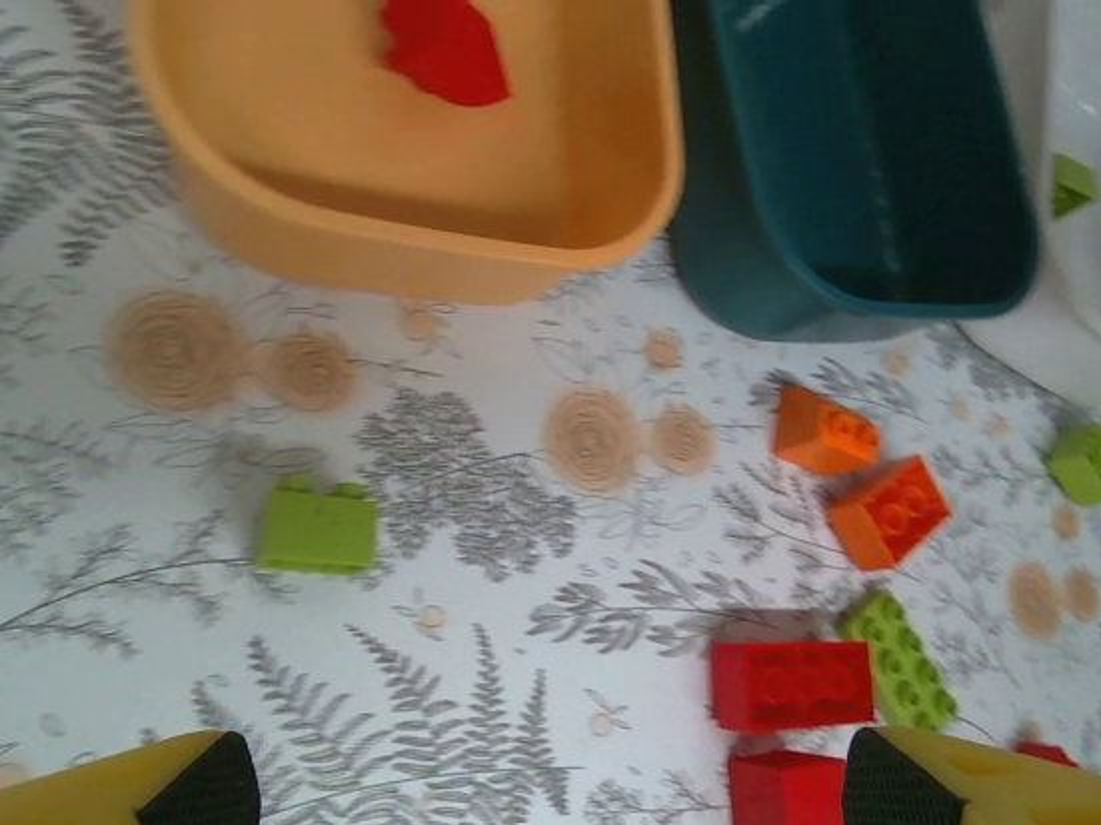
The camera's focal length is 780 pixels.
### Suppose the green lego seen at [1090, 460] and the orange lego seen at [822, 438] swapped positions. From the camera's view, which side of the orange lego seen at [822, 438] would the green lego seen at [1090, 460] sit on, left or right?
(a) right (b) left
(b) left

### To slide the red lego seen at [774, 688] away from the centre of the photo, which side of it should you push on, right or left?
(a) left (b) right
(a) left

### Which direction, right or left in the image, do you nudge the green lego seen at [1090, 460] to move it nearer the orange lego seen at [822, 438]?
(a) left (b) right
(a) left

